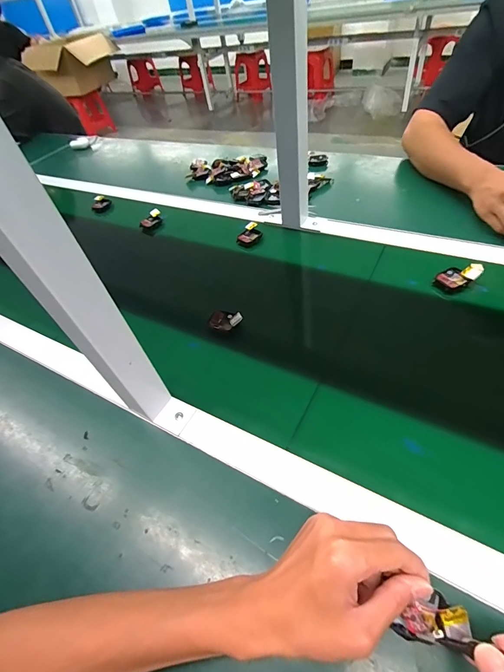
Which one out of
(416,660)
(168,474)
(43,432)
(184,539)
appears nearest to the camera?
(416,660)

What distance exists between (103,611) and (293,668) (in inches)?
6.00

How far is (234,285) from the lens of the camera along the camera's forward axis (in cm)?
69.1

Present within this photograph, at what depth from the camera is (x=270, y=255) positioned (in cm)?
66.0

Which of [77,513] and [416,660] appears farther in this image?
[77,513]

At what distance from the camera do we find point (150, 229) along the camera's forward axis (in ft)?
2.34

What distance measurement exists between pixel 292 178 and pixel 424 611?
57.7cm

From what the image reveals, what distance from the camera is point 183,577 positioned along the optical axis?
0.30 metres

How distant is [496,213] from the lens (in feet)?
1.72

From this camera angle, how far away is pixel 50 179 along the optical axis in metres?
0.72

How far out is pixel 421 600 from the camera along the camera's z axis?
0.26 metres

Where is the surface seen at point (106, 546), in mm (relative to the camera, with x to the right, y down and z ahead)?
(-141, 204, 326)

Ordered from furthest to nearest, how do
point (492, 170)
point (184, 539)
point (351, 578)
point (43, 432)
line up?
1. point (492, 170)
2. point (43, 432)
3. point (184, 539)
4. point (351, 578)

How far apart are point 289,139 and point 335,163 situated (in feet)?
1.09

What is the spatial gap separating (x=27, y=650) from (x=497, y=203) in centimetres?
74.0

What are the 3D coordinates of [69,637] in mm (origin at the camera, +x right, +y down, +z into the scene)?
(-131, 216, 241)

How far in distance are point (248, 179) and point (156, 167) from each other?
517 millimetres

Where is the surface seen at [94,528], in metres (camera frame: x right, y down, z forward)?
(-0.159, 0.194, 0.339)

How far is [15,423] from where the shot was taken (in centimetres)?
43.6

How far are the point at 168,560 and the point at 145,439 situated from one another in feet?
0.41

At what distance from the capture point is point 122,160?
1.08 meters

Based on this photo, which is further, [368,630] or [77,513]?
[77,513]

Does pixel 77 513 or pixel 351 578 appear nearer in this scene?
pixel 351 578
